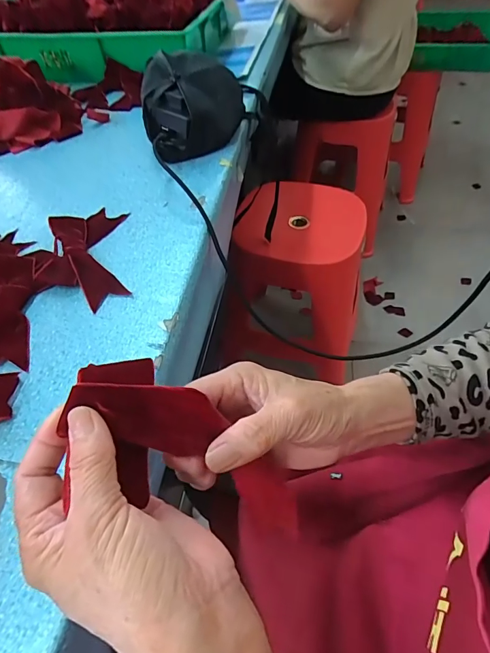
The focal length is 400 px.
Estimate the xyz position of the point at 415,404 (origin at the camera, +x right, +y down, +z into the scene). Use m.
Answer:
(0.119, 0.055, 0.280)

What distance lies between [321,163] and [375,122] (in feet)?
1.699

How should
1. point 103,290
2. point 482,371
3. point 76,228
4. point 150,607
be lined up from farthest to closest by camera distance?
point 76,228 → point 103,290 → point 482,371 → point 150,607

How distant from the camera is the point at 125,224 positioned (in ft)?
1.565

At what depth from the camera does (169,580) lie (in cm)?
15.2

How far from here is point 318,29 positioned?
97.3 centimetres

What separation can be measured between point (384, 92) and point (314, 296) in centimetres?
66.9

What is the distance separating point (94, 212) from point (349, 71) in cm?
89.0

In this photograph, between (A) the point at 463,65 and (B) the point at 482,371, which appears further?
(A) the point at 463,65

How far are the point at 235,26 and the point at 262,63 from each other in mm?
122

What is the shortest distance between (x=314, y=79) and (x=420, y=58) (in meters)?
0.431

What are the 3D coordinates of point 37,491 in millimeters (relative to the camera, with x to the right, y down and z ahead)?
(-97, 77, 187)

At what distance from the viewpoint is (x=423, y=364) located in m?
0.298

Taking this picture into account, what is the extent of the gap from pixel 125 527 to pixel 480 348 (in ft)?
0.923

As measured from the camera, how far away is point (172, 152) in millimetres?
551

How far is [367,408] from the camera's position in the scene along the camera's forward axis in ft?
0.847

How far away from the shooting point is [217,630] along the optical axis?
0.155 m

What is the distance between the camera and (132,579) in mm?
149

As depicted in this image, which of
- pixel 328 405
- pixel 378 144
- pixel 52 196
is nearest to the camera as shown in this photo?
pixel 328 405

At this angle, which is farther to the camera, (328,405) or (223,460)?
(328,405)

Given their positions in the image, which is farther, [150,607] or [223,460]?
[223,460]

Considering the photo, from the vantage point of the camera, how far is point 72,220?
46.7cm

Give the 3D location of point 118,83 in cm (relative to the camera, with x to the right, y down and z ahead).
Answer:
(-23.9, -46.1, 75.8)
